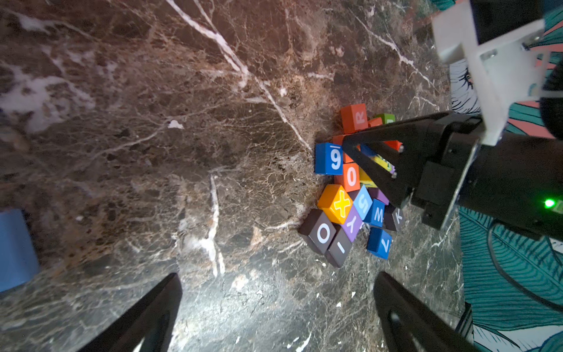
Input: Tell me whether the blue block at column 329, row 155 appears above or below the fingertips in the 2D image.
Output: above
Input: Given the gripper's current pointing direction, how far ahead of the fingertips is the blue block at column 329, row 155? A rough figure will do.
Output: 0.12 metres
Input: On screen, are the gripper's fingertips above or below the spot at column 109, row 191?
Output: below
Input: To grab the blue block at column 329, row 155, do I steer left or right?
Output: right
